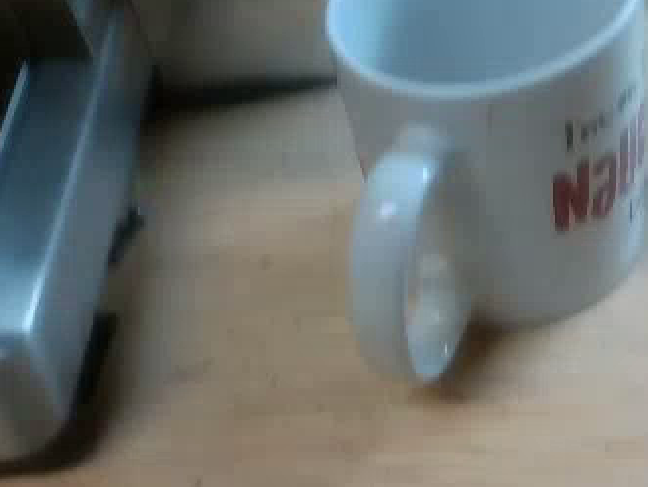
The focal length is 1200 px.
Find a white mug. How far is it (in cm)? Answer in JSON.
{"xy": [487, 20], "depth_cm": 35.5}
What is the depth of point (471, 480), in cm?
32.8
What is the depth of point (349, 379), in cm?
35.9
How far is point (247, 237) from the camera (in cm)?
40.5
